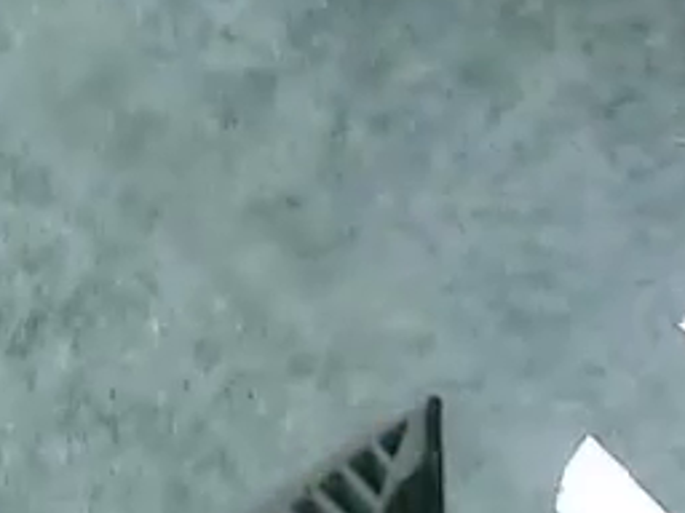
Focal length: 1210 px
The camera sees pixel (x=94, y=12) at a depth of 20.7 centimeters.
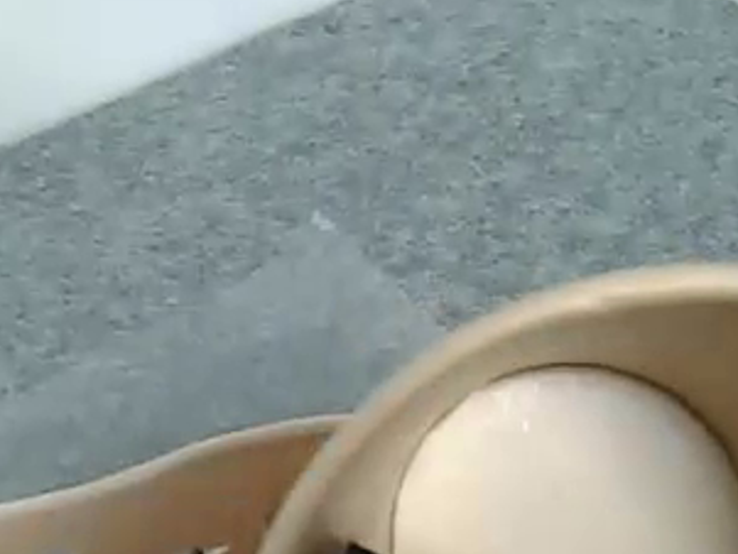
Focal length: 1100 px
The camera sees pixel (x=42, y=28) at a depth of 42.6 centimeters.
